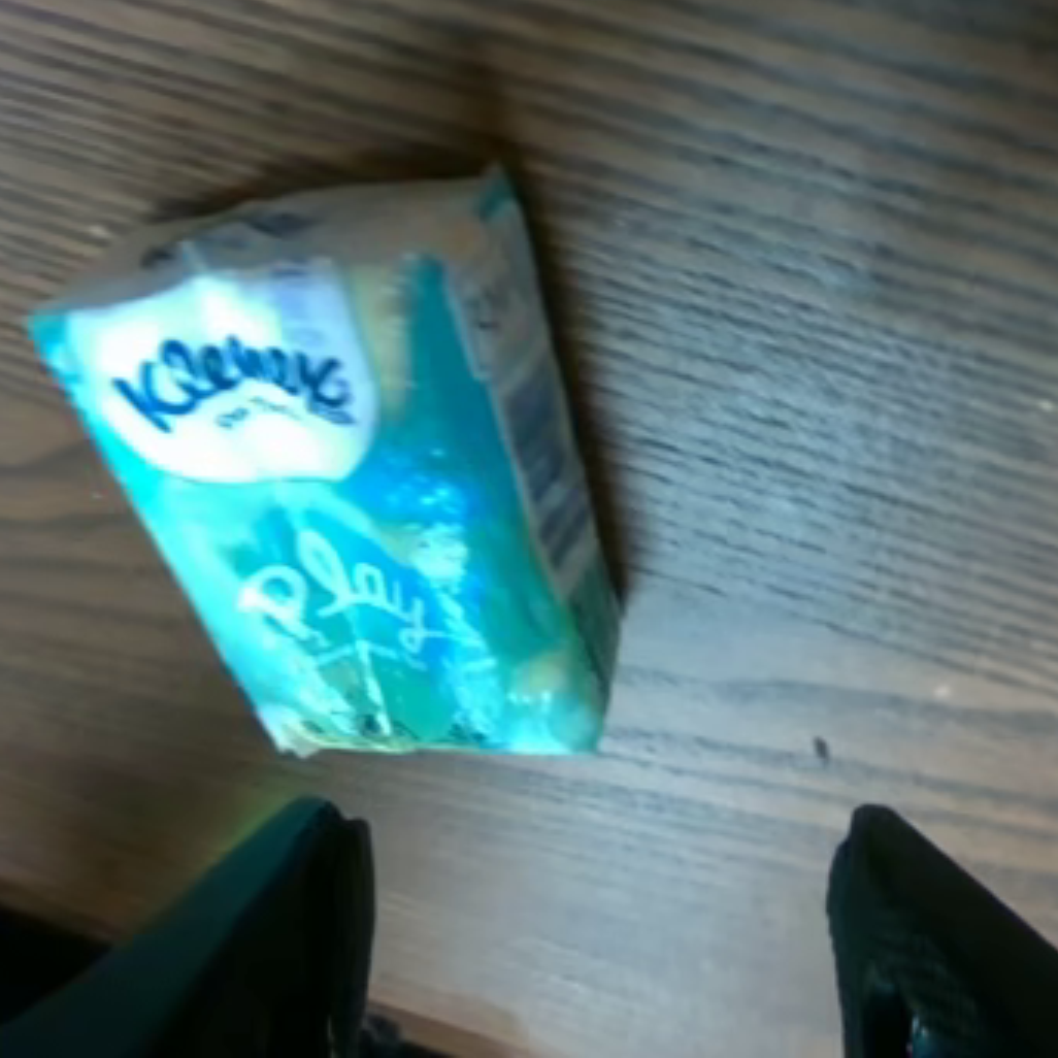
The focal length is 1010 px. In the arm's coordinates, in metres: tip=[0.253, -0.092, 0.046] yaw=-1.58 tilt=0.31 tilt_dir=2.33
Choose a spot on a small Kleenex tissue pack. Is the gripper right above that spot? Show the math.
Small Kleenex tissue pack: at (301, 360)
Where the gripper would land: (669, 501)
Gap right in the picture ≈ -0.035 m
Gap up in the picture ≈ 0.034 m
Picture right, in the arm's axes = (cos(yaw), sin(yaw)) = (cos(-1.58), sin(-1.58)) = (-0.009, -1.000)
Picture up, in the arm's axes = (-sin(yaw), cos(yaw)) = (1.000, -0.009)
Move = gap right × picture right + gap up × picture up = -0.035 × (-0.009, -1.000) + 0.034 × (1.000, -0.009) = (0.034, 0.035) m
Goal = tip + move = (0.253, -0.092) + (0.034, 0.035) = (0.287, -0.057) m
Distance to move = √(0.034² + 0.035²) = 0.049 m
Lined up (within 0.02 m)? 0.049 ≥ 0.02, so no
